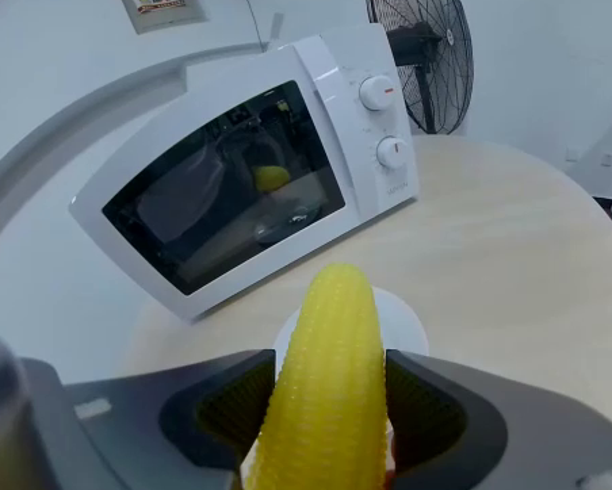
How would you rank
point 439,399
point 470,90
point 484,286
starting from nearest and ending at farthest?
point 439,399 < point 484,286 < point 470,90

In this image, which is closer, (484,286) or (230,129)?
(484,286)

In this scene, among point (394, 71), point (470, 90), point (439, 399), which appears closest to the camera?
point (439, 399)

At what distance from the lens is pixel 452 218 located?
245 mm

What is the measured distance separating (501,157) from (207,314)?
64.1 cm

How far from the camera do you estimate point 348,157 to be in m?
0.223

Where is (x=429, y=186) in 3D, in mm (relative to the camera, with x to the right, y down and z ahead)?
(221, -110, 324)

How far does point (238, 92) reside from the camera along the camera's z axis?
18.2 centimetres

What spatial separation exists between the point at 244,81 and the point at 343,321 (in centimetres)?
23.4

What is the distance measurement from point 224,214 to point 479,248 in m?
0.313

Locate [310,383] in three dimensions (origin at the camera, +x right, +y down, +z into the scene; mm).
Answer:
(1, 53, 69)

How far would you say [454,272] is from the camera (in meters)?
0.188

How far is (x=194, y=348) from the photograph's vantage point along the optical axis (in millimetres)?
280

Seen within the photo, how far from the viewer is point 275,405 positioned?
6.8 cm

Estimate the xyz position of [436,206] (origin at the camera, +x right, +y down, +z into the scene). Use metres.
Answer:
(0.201, -0.063, 0.277)

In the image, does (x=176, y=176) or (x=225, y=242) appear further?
(x=225, y=242)

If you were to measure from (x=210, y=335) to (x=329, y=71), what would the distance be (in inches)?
14.73

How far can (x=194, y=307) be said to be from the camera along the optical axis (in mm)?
299

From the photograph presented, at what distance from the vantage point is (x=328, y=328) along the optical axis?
86 mm

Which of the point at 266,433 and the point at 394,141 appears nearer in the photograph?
the point at 266,433

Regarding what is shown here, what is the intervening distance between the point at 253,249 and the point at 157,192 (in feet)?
0.453

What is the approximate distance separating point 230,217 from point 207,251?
5.8 centimetres

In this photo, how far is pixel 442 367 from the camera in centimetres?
5.5
